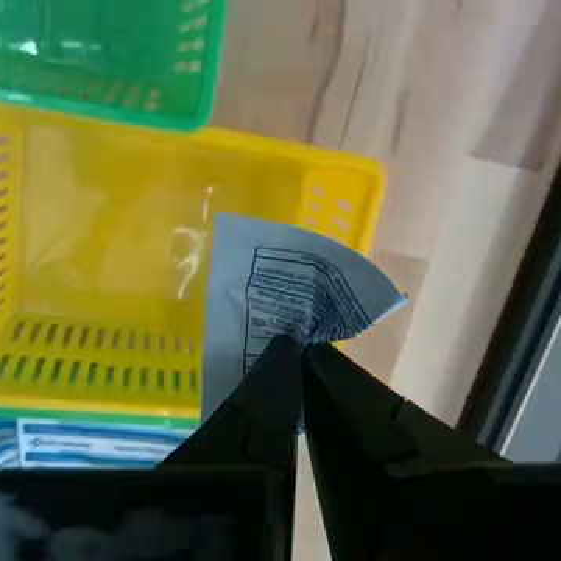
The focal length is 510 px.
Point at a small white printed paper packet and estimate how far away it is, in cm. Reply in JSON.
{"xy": [296, 287], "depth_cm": 11.1}
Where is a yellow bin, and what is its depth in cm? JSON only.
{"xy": [70, 204], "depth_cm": 22.4}
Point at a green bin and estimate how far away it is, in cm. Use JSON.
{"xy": [109, 59], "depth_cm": 20.6}
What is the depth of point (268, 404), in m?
0.076
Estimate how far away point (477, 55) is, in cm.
23.0
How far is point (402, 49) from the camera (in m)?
0.223
